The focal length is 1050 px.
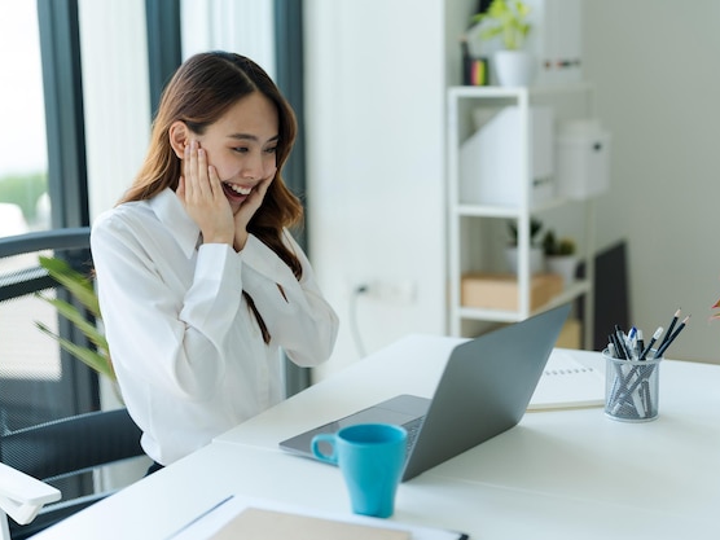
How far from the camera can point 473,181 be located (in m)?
3.33

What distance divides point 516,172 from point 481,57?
38 centimetres

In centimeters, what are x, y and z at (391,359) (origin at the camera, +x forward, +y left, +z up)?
(196, -6, -17)

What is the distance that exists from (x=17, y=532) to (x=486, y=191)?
198cm

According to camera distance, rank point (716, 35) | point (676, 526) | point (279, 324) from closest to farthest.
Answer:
point (676, 526) < point (279, 324) < point (716, 35)

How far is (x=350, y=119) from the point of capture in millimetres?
3460

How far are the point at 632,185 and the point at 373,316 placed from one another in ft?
4.56

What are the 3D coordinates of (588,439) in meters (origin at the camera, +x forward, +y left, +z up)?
(1.52, -0.33, -0.25)

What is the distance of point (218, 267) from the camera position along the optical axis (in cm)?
176

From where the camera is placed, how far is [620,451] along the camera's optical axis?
147 centimetres

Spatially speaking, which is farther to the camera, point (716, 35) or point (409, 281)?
point (716, 35)

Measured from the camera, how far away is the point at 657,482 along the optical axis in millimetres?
1352

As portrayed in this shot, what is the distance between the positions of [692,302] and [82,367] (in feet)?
9.69

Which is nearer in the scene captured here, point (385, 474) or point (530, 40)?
point (385, 474)

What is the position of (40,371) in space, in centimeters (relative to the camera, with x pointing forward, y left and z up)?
(183, 55, -18)

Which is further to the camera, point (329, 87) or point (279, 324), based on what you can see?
point (329, 87)

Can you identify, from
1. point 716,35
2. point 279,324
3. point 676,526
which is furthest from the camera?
point 716,35

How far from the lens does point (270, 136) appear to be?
1.90 meters

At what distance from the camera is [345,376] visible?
6.12ft

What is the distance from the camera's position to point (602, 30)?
13.8ft

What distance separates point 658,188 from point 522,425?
113 inches

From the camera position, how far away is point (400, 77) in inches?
132

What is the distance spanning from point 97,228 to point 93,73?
999 millimetres
